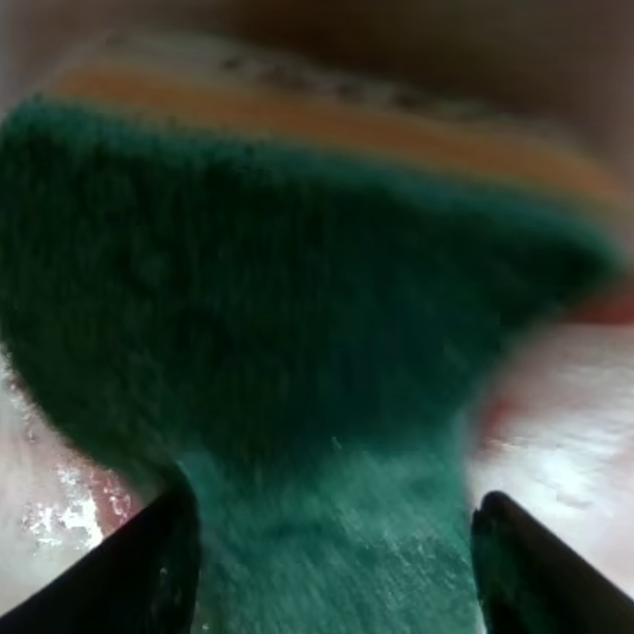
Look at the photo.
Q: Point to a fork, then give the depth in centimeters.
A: I don't see a fork.
Q: Is a sponge visible? Yes or no?
A: Yes
